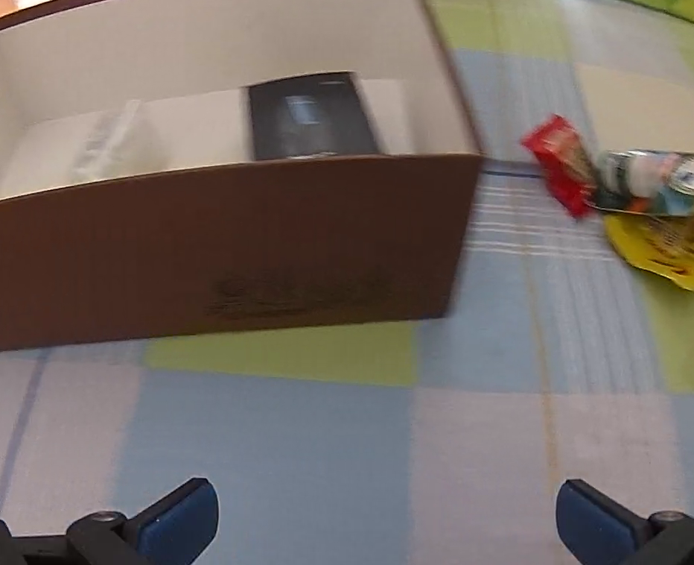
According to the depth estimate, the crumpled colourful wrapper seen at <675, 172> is 31.9 cm from the camera.
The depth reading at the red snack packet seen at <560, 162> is 34.3 cm.
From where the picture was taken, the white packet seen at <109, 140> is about 32.8 cm away.
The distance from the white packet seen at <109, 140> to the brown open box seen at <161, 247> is 13.8 cm.
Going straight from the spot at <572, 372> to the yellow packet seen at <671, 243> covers 12.9 cm.
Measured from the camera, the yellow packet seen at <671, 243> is 32.3 cm away.
